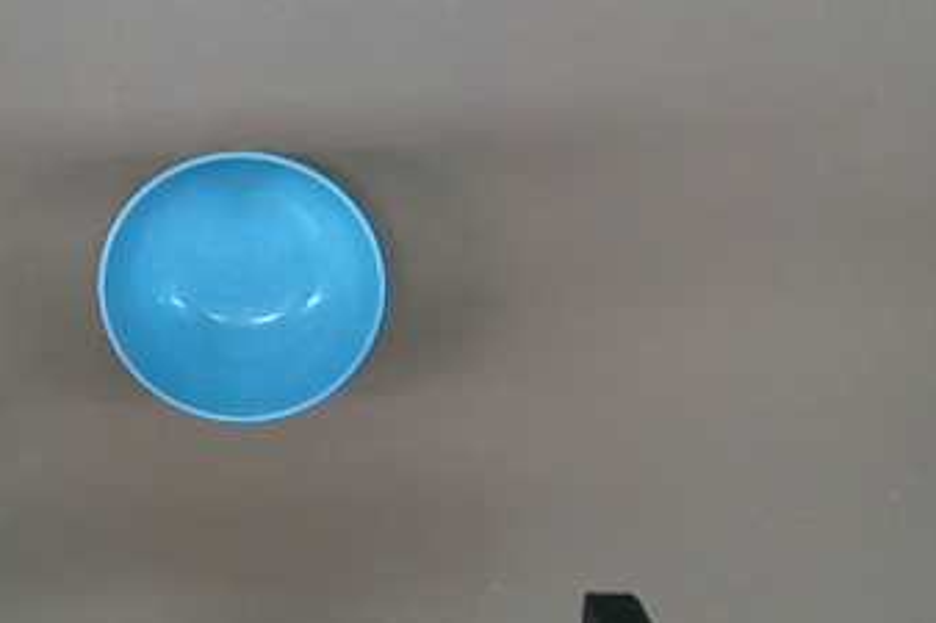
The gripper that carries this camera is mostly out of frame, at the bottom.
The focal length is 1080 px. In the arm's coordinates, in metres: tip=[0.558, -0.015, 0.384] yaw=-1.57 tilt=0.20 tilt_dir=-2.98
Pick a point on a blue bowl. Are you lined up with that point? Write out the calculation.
Blue bowl: pixel (239, 286)
Spot straight below the gripper: (291, 118)
Gap right in the picture ≈ -0.029 m
Gap up in the picture ≈ -0.085 m
Picture right, in the arm's axes = (cos(yaw), sin(yaw)) = (cos(-1.57), sin(-1.57)) = (0.001, -1.000)
Picture up, in the arm's axes = (-sin(yaw), cos(yaw)) = (1.000, 0.001)
Move = gap right × picture right + gap up × picture up = -0.029 × (0.001, -1.000) + (-0.085) × (1.000, 0.001) = (-0.085, 0.029) m
New position = tip + move = (0.558, -0.015) + (-0.085, 0.029) = (0.473, 0.014) m
Distance to move = √((-0.085)² + 0.029²) = 0.090 m
Lined up (within 0.02 m)? 0.090 ≥ 0.02, so no
